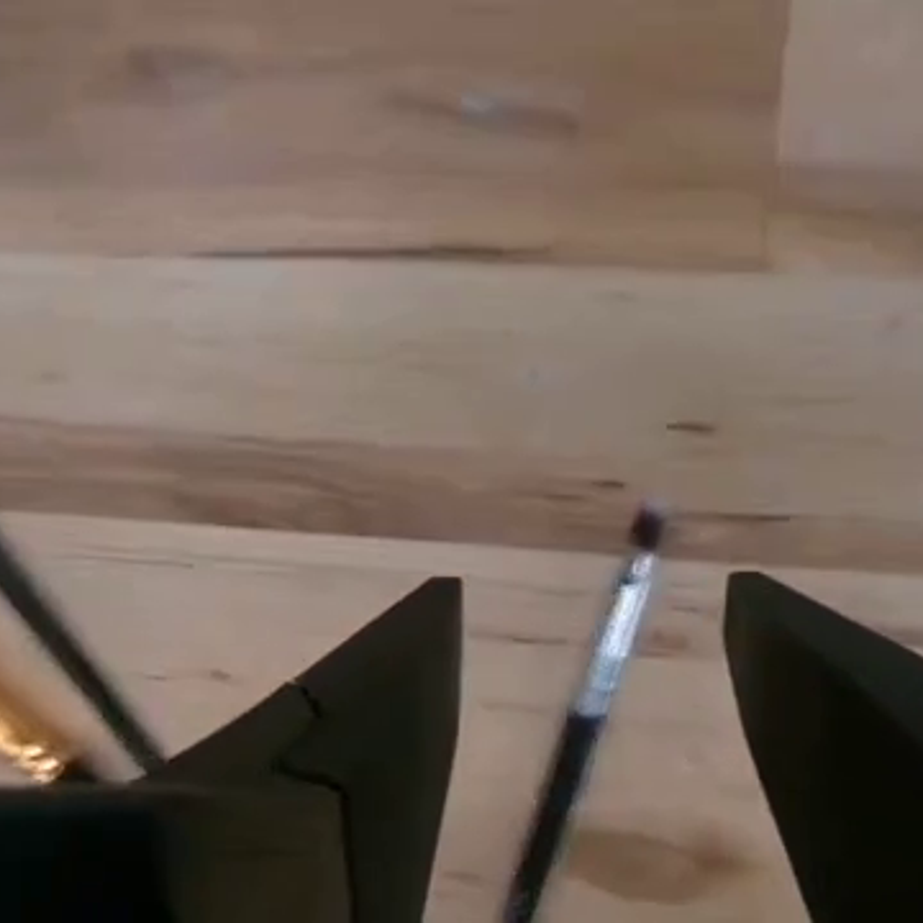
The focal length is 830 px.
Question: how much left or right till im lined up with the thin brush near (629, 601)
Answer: Right by 0.6 centimetres.

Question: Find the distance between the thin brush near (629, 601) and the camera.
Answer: 13.3 centimetres.

